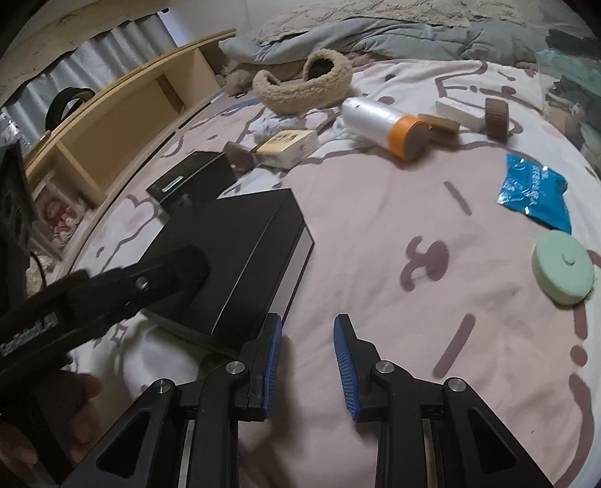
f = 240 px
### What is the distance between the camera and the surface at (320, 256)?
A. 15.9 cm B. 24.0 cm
A

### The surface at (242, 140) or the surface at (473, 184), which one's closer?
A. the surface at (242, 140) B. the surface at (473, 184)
B

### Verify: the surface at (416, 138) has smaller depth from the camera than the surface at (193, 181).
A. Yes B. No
A

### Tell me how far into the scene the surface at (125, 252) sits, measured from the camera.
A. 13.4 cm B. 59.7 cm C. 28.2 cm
C

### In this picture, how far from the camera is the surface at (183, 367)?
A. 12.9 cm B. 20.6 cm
A

